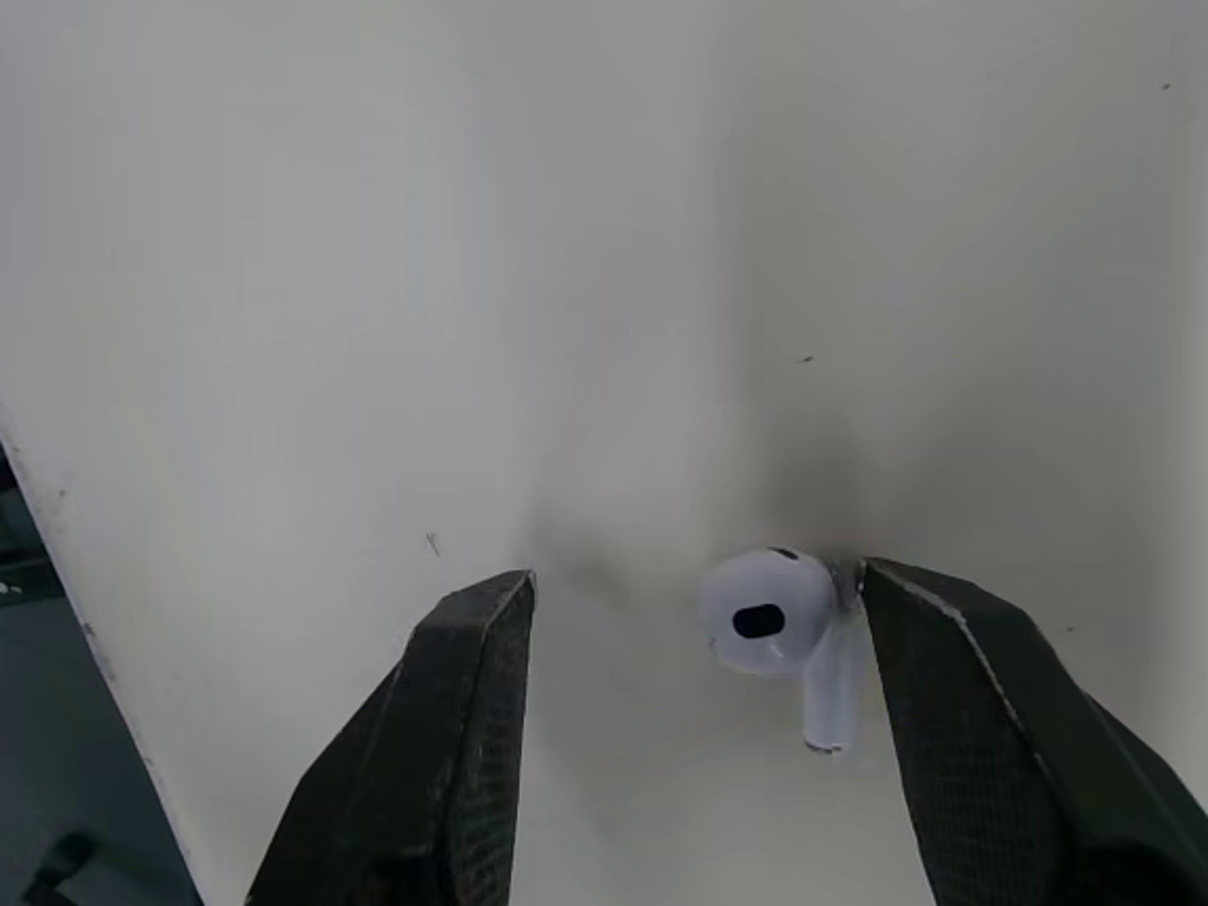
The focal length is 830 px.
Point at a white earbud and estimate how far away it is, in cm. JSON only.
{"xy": [778, 617], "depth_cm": 10.1}
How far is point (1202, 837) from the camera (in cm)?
6.2
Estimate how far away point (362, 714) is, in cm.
7.1
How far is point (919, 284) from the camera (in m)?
0.089
